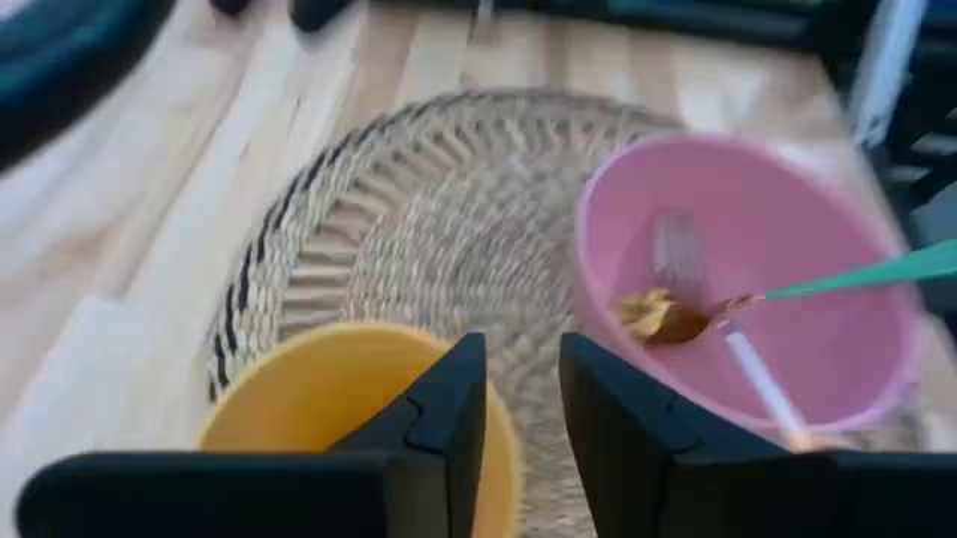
Prompt: Would pulling the fork at (681, 245) toward the green utensil at (866, 272) mean dragging it to the left in the image?
Response: No.

Prompt: Which way should I slide the crop box to centre the green utensil at (866, 272), left or right?
Response: Right.

Prompt: To grab the fork at (681, 245), should the operator jog the gripper to the left or right, as seen in the camera image?
Response: Right.

